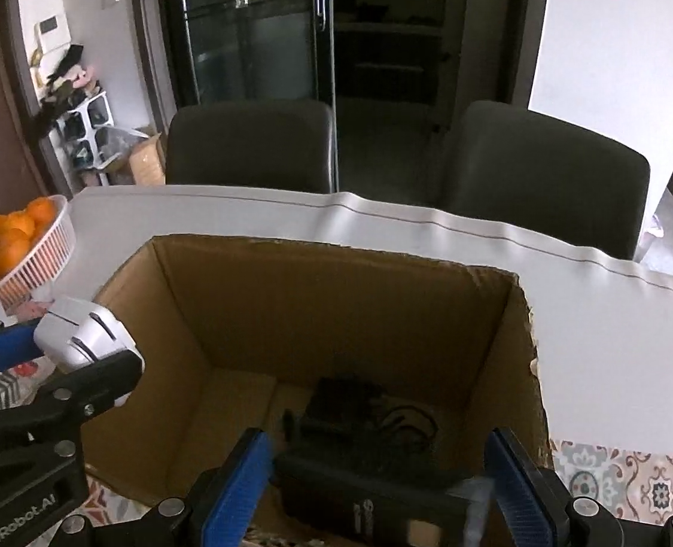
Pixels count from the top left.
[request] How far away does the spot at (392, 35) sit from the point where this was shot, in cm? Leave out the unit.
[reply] 253.1
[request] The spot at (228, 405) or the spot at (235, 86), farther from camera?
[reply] spot at (235, 86)
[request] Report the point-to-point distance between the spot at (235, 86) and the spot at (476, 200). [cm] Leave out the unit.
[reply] 130.9
